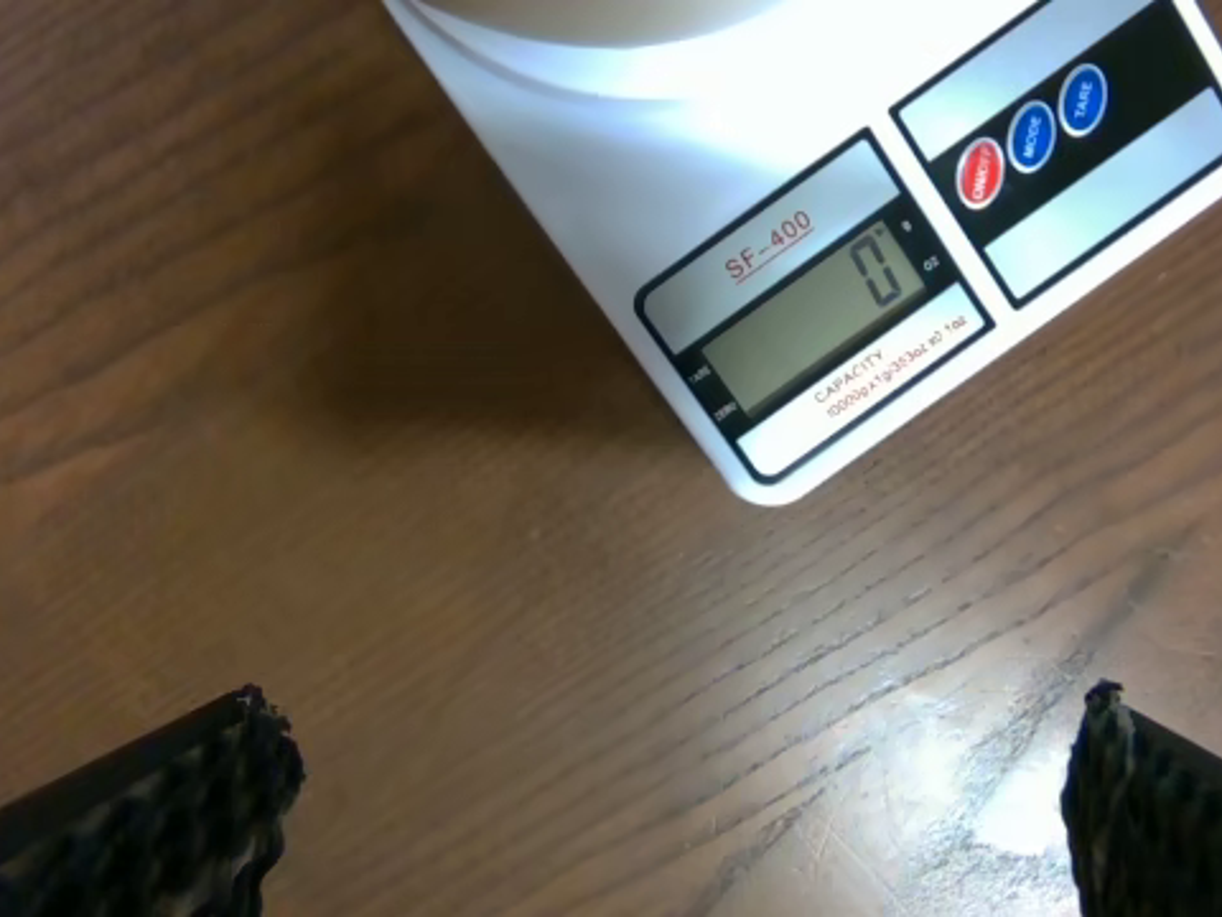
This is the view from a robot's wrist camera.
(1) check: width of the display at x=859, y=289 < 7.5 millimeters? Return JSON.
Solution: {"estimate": false}
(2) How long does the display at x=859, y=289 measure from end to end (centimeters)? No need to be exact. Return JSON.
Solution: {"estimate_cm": 5}
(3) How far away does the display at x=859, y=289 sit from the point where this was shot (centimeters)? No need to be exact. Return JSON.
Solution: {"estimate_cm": 19}
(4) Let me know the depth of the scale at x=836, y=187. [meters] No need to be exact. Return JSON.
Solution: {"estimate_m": 0.19}
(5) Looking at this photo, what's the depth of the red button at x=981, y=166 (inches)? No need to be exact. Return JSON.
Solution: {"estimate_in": 8}
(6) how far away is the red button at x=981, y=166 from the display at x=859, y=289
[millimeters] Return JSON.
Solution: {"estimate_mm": 40}
